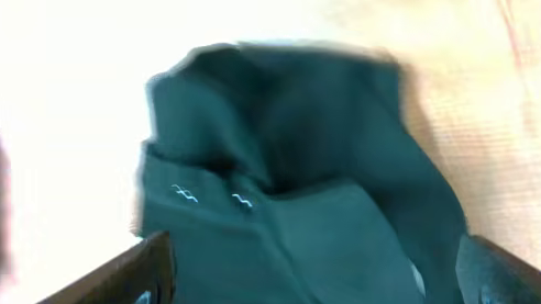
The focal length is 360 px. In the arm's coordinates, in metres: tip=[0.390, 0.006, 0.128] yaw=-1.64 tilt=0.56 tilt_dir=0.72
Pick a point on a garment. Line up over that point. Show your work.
Garment: pixel (301, 201)
Where the gripper would land: (414, 169)
Gap right in the picture: about -0.057 m
Gap up in the picture: about -0.018 m
Picture right, in the arm's axes = (cos(yaw), sin(yaw)) = (cos(-1.64), sin(-1.64)) = (-0.069, -0.998)
Picture up, in the arm's axes = (-sin(yaw), cos(yaw)) = (0.998, -0.069)
Move = gap right * picture right + gap up * picture up = -0.057 * (-0.069, -0.998) + (-0.018) * (0.998, -0.069) = (-0.014, 0.058) m
New position = tip + move = (0.390, 0.006) + (-0.014, 0.058) = (0.376, 0.064) m
Length of the move = sqrt((-0.014)^2 + 0.058^2) = 0.060 m
Lined up before the move (within 0.02 m)? 0.060 >= 0.02, so no
